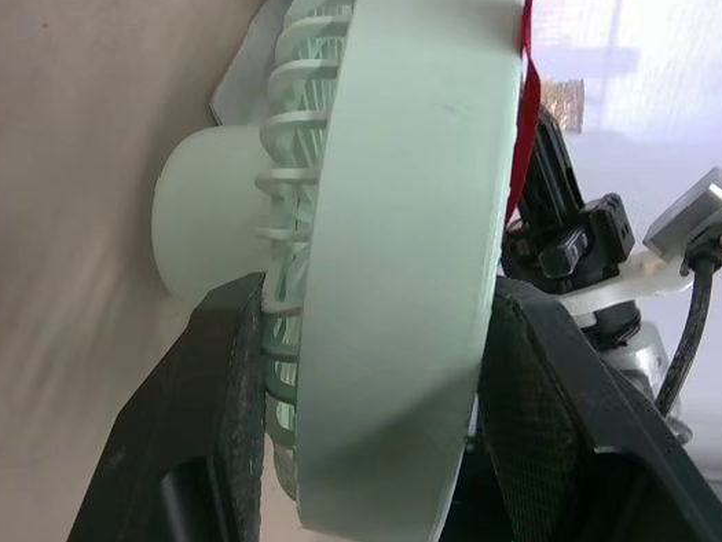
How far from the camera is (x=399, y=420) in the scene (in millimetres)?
79

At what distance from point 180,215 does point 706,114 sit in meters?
1.037

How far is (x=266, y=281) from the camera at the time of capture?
0.087 m

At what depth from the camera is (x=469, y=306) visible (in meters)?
0.074

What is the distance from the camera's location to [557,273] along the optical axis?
260 millimetres

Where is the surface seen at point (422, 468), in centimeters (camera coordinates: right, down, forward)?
(0.9, 3.0, 8.2)

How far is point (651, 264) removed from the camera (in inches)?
9.73

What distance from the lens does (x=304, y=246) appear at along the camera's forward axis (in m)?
0.080

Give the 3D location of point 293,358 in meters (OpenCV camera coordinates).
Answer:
(-0.010, 0.013, 0.082)

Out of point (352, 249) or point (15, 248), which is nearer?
point (352, 249)

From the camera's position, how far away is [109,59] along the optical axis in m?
0.134

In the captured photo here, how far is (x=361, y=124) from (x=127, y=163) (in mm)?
91

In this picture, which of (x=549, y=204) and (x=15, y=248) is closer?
(x=15, y=248)

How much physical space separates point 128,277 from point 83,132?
0.040 metres

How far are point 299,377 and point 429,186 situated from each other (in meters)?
0.033

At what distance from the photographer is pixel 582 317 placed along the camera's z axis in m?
0.274

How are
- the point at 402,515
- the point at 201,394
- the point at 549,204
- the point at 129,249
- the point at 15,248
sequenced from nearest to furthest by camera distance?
the point at 201,394, the point at 402,515, the point at 15,248, the point at 129,249, the point at 549,204

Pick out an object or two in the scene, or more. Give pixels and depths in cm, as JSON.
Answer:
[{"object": "fan", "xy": [413, 201], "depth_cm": 7.4}]
